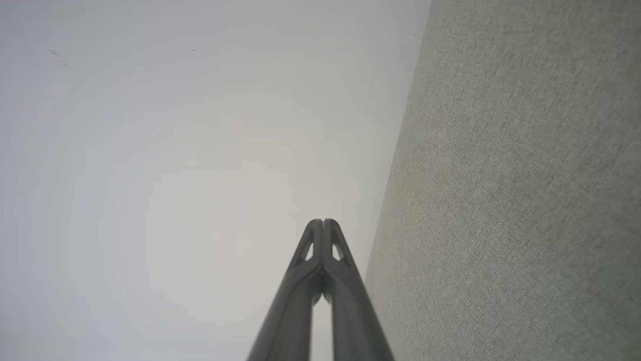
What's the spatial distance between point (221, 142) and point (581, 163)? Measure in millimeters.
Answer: Close to 607 mm.
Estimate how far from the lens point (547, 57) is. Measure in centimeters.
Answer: About 13.8 cm.
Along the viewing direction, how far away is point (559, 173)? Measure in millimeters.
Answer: Roughly 132 mm from the viewpoint.
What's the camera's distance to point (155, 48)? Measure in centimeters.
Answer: The depth is 51.0 cm.
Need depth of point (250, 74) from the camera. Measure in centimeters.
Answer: Close to 53.8 cm.
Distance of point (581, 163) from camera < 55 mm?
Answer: nope
